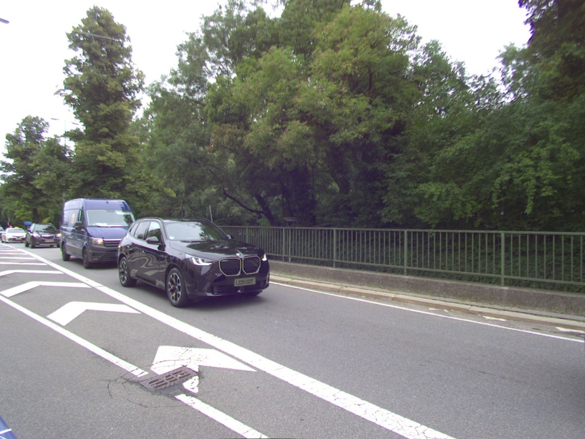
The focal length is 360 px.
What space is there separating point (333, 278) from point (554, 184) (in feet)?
24.1

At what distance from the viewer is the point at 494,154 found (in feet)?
38.1

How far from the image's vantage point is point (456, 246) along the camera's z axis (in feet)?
44.2

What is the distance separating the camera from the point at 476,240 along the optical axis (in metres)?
13.1

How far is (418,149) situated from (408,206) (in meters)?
2.02

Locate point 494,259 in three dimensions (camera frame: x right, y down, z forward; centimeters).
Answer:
(664, 130, 1266)

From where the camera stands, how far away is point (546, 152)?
33.1 ft

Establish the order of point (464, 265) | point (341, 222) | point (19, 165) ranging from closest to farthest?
point (464, 265), point (341, 222), point (19, 165)

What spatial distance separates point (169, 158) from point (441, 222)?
1320 centimetres

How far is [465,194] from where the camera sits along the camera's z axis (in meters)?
12.5

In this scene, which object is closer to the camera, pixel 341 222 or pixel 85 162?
pixel 341 222

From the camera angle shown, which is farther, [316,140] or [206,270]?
[316,140]

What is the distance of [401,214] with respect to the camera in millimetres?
13998

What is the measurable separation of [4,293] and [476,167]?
14231 mm

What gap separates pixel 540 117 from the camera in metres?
10.9

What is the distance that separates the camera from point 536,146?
10.6m

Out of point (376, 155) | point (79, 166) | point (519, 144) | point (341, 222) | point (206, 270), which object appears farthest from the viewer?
point (79, 166)

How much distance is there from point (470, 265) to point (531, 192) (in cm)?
367

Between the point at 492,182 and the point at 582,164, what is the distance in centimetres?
232

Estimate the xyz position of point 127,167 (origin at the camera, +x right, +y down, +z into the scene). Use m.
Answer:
(-15.27, -4.70, 32.52)

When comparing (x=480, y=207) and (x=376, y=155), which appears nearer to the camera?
(x=480, y=207)

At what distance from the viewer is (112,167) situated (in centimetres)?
3578

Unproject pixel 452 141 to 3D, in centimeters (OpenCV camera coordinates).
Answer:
(559, -265, 1332)
